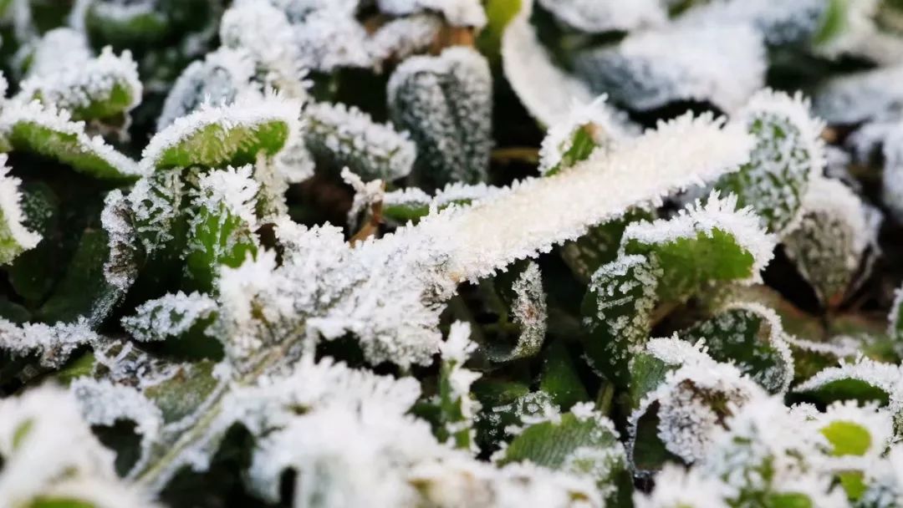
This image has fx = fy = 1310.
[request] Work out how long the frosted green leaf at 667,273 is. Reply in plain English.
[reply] I'd say 0.019 metres.
